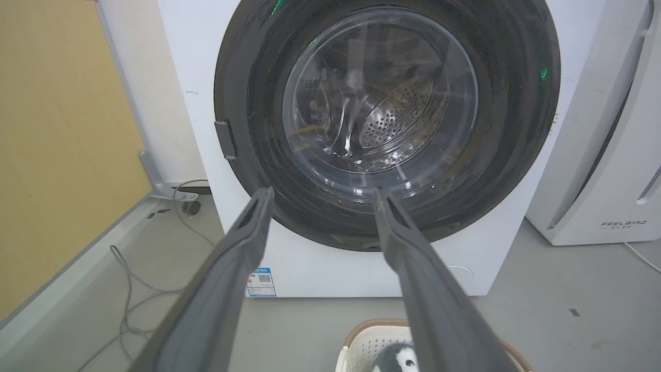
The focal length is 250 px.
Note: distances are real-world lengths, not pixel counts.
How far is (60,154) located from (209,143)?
61.6 cm

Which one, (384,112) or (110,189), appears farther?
(110,189)

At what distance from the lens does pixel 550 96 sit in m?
0.326

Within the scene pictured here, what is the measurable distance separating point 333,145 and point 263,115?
139 millimetres

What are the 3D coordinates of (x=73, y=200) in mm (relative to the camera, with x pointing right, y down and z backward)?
(-759, 61, -721)

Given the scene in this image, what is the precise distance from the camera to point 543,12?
280 mm

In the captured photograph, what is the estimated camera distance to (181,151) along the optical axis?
103.2cm

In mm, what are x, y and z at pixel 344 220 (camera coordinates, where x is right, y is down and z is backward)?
(31, 76, -464)

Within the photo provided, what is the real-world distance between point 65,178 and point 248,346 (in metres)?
0.708

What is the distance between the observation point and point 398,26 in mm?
343

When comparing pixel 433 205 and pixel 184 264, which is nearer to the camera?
pixel 433 205

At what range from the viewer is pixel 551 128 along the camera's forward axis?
0.382 meters

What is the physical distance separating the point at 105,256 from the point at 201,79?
84.7 centimetres

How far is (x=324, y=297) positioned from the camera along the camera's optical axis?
2.145ft

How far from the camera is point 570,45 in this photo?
1.068 ft

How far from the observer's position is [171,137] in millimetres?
1001

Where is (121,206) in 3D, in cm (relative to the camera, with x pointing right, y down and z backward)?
(-74.6, 9.6, -88.9)

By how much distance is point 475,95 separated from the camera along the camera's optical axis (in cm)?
37.7

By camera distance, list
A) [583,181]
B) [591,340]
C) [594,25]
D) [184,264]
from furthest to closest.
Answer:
1. [184,264]
2. [583,181]
3. [591,340]
4. [594,25]

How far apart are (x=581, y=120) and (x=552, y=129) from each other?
399mm

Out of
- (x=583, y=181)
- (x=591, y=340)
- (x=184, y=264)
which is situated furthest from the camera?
(x=184, y=264)

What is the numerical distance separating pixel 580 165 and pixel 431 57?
60.7cm

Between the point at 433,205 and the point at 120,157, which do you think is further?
the point at 120,157
